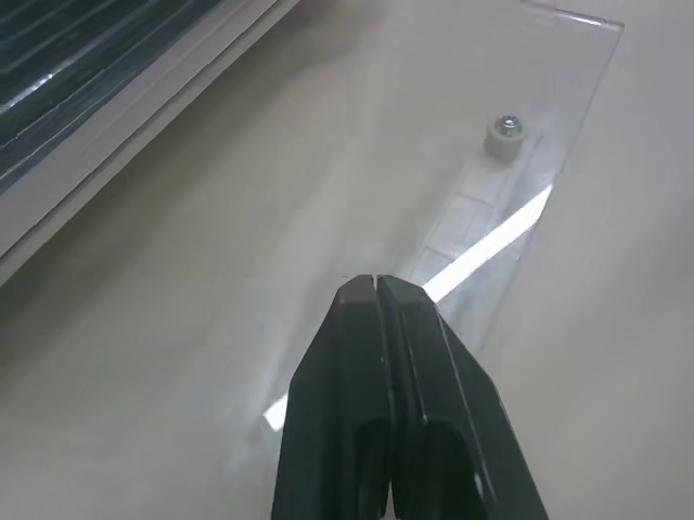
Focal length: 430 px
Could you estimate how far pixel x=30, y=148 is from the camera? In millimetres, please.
Depth: 113 millimetres.

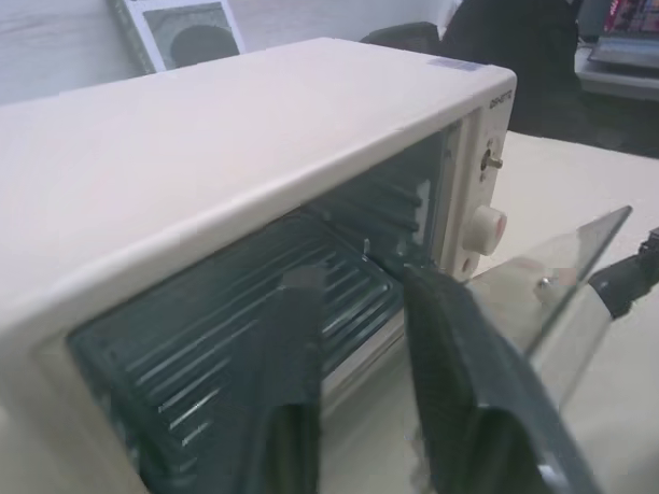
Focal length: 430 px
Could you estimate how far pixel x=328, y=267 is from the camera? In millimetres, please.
Depth: 346 millimetres.

